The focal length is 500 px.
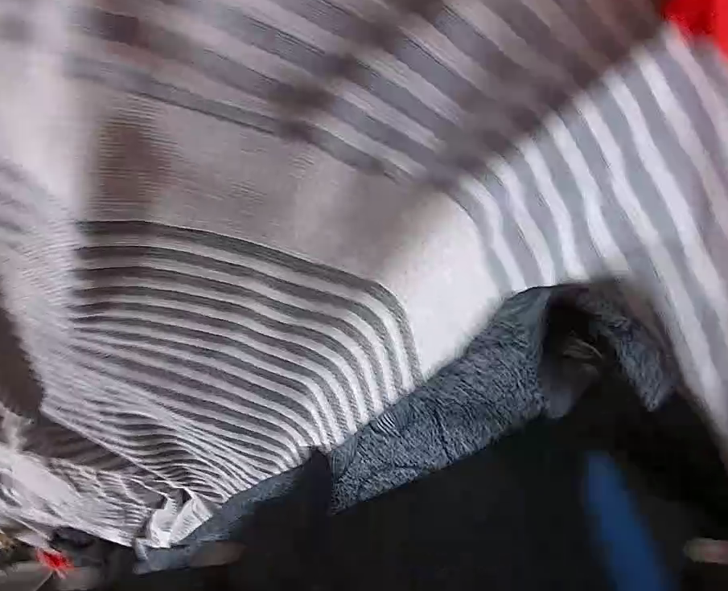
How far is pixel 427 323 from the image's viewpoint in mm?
197

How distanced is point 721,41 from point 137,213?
189 mm

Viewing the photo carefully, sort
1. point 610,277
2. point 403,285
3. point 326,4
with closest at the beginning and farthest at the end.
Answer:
point 326,4
point 610,277
point 403,285

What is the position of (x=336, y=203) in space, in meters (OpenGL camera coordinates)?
(-0.009, 0.030, -0.161)

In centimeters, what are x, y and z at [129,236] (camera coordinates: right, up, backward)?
(-8.3, 2.1, -15.9)

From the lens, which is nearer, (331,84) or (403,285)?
(331,84)

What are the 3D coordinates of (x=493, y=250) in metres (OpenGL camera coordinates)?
(0.046, 0.016, -0.172)

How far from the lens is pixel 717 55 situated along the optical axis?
104 millimetres

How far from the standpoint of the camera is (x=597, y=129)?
0.137 meters

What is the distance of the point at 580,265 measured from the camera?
0.148m

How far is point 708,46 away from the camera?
0.106 meters

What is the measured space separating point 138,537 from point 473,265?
864 mm

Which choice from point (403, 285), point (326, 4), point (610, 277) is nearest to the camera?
point (326, 4)

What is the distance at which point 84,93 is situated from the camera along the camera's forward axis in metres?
0.110

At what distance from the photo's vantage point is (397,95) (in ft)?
0.406

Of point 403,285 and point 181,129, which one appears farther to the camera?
point 403,285

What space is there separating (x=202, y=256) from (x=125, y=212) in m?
0.035

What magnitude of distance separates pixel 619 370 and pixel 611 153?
0.069m

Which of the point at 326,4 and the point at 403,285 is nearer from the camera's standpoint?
the point at 326,4

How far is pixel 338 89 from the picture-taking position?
0.394 feet

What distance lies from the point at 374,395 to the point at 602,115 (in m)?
0.151

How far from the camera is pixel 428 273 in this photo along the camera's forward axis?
18.9 cm
